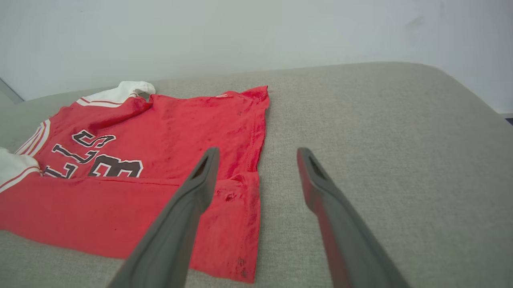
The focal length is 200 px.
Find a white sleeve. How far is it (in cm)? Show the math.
Location: (109, 98)
Endpoints: (88, 105), (149, 83)
Span in the image = √((149 − 88)² + (105 − 83)²) = 65 px
Real span ≈ 12.0 cm
Distance from the camera = focal length × real span / span in the image = 200 × 12.0 / 65 = 36.9 cm
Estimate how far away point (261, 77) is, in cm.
38.6
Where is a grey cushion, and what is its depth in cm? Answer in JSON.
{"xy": [408, 140], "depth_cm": 22.4}
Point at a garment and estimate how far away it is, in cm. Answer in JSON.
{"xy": [93, 176], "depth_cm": 23.1}
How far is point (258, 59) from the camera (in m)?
0.567
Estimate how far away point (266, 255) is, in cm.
16.1
